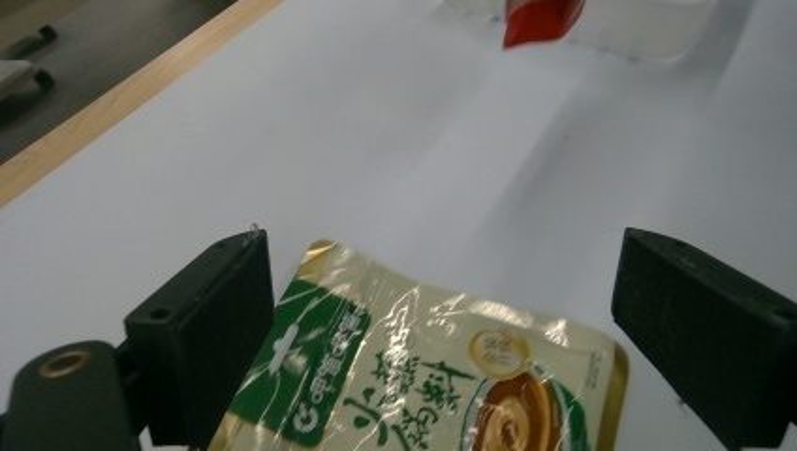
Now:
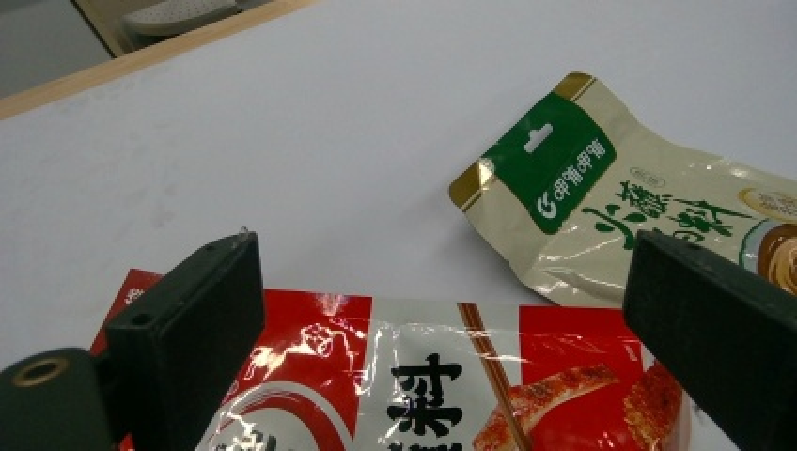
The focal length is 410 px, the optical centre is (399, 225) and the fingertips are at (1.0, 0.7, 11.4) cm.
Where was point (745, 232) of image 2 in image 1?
[469, 401]
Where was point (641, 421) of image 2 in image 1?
out of view
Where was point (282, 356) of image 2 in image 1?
out of view
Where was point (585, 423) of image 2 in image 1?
out of view
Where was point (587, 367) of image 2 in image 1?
out of view
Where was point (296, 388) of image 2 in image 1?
out of view
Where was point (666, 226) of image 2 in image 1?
[412, 404]
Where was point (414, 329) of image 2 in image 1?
out of view
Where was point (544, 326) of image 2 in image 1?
out of view
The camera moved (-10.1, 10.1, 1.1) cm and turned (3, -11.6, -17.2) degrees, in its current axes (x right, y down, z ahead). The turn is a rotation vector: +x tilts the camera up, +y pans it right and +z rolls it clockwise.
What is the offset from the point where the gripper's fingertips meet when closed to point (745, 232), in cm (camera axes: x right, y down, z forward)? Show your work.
Same point in image 1: (469, 401)
Lens distortion: small
Corrected for the turn = (469, 401) rotated by (-3, 11.6, 17.2) degrees = (496, 462)
Shift in x = 496 - 745 = -249 px
Pixels from centre = 496 - 399 = 97 px
Depth = (focal length * move right - pixels from centre * move ahead) / shift = (410 * (-10.1) - 97 * 1.1) / (-249) = (-4141 - 106.7) / (-249) = -4247.7 / (-249) = 17.1 cm
Right of the camera ~ 14.6 cm
Down from the camera ~ 0.3 cm
From the fingertips = (right, down, depth) - fingertips = (14.6, 0.3, 17.1) - (1.0, 0.7, 11.4) = (13.6, -0.4, 5.7) cm
Between the fingers? no
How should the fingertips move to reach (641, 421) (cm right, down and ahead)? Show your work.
Same point in image 1: out of view, so can't triangulate
Depth ~ 11.9 cm
Right of the camera = (x - centre x) * depth / focal length = (641 - 399) * 11.9 / 410 = 7.0 cm
Down from the camera = (y - centre y) * depth / focal length = (421 - 225) * 11.9 / 410 = 5.7 cm
From the fingertips = (right, down, depth) - fingertips = (7.0, 5.7, 11.9) - (1.0, 0.7, 11.4) = (6.0, 5.0, 0.5) cm
Between the fingers? no
